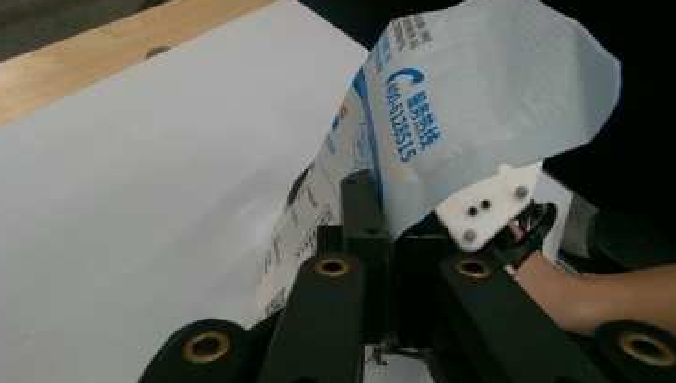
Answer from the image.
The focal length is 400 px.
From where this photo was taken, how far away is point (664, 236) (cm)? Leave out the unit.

47.4

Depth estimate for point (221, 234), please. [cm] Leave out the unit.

34.8

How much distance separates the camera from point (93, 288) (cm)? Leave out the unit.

29.0

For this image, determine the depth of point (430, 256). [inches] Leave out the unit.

3.3

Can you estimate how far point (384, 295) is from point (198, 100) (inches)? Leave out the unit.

15.6

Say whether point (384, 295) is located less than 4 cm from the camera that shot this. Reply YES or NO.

NO

